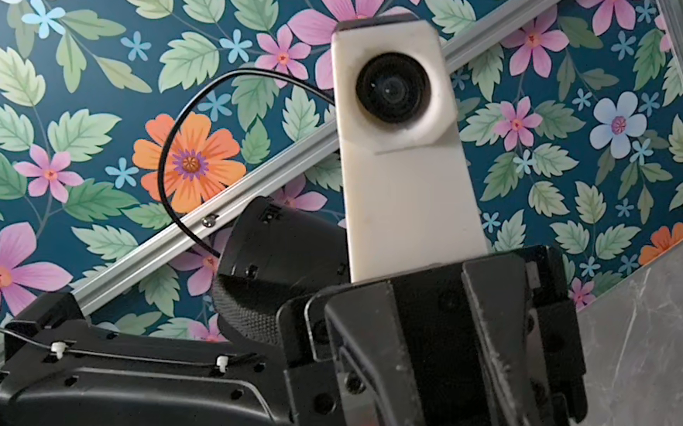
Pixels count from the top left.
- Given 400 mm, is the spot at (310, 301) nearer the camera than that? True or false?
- true
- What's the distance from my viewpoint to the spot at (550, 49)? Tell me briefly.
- That's 662 mm.
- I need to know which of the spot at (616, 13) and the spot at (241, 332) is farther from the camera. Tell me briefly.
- The farther one is the spot at (616, 13).
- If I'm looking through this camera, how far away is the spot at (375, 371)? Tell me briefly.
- The depth is 134 mm.
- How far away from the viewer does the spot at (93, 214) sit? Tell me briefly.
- Looks like 745 mm.
